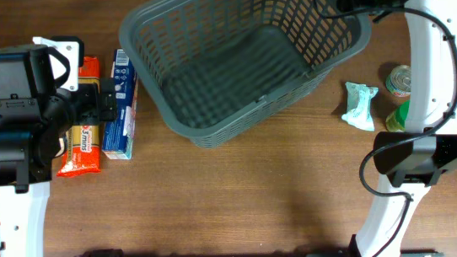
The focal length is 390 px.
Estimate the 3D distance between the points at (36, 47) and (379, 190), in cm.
53.8
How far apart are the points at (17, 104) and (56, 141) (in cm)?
5.9
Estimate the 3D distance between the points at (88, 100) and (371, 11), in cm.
49.0
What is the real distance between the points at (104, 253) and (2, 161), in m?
0.378
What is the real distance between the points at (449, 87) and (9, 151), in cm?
50.9
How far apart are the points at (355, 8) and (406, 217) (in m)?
0.353
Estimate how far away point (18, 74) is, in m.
0.422
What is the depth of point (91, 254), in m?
0.694
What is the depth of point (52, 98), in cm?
51.2
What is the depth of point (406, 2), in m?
0.520
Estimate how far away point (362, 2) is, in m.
0.662
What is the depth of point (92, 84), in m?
0.553
